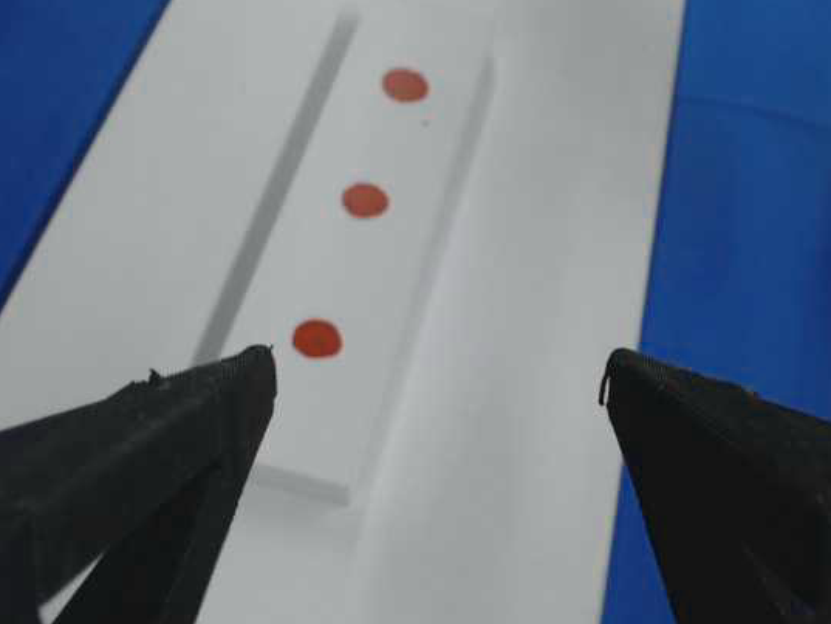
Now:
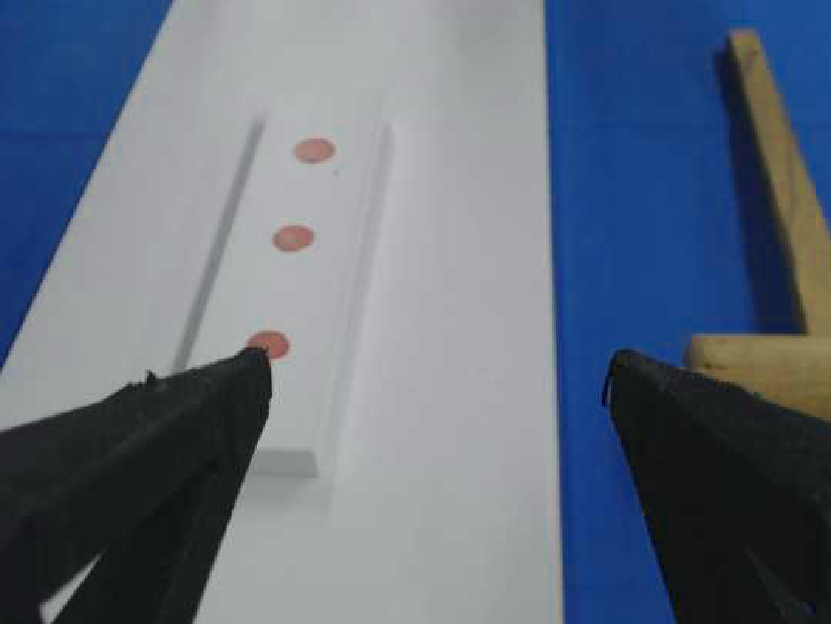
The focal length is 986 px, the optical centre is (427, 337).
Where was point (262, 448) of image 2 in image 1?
[296, 472]
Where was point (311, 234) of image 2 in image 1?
[386, 199]
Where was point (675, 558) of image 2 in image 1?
on the gripper
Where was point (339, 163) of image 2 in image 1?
[431, 108]
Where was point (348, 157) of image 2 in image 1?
[442, 103]
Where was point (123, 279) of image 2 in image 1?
[165, 201]
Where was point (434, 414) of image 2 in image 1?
[486, 451]
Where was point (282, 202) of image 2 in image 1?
[359, 148]
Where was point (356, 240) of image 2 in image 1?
[435, 218]
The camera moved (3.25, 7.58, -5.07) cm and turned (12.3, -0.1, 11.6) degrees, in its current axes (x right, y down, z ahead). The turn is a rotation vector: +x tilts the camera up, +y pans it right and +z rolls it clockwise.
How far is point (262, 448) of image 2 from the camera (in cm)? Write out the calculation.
In image 1: (296, 472)
Lens distortion: small
Corrected for the turn = (296, 472) rotated by (-12.3, 0.1, -11.6) degrees = (344, 722)
Shift in y = 722 − 448 = 274 px
Pixels from centre = 722 − 337 = 385 px
Depth = (focal length × move down − pixels from centre × move ahead) ÷ shift = (986 × 7.58 − 385 × (-5.07)) ÷ 274 = (7473.88 − (-1951.95)) ÷ 274 = 9425.83 ÷ 274 = 34.4 cm
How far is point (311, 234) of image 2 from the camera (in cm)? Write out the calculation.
In image 1: (386, 199)
Lens distortion: small
Corrected for the turn = (386, 199) rotated by (-12.3, 0.1, -11.6) degrees = (383, 421)
Shift in y = 421 − 234 = 187 px
Pixels from centre = 421 − 337 = 84 px
Depth = (focal length × move down − pixels from centre × move ahead) ÷ shift = (986 × 7.58 − 84 × (-5.07)) ÷ 187 = (7473.88 − (-425.88)) ÷ 187 = 7899.76 ÷ 187 = 42.2 cm
